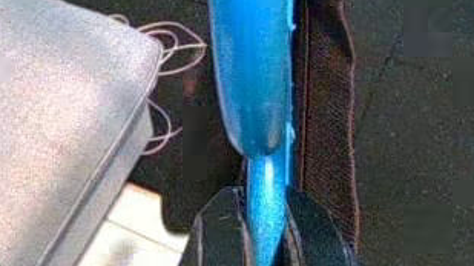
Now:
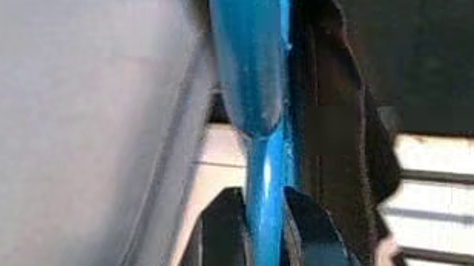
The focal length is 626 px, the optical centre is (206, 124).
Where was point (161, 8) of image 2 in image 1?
[95, 98]
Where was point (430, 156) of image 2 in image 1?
out of view
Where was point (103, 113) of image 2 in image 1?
[6, 194]
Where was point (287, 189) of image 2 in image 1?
on the gripper
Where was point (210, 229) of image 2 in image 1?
on the gripper
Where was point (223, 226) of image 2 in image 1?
on the gripper
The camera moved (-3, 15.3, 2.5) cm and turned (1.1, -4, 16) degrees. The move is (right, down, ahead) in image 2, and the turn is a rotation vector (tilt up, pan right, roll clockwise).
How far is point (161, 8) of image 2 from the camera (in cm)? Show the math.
Same point in image 1: (95, 98)
Lens distortion: small
Without the rotation = (95, 98) rotated by (-1.1, 4, -16) degrees = (138, 135)
Disparity in y = 135 - 8 = 127 px
Pixels from centre = 135 - 124 = 11 px
Depth = (focal length * move down - pixels from centre * move ahead) / disparity = (626 * 15.3 - 11 * 2.5) / 127 = (9577.8 - 27.5) / 127 = 9550.3 / 127 = 75.2 cm
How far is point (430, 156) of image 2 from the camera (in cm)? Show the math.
Same point in image 1: out of view, so can't triangulate
Estimated depth: about 93.9 cm
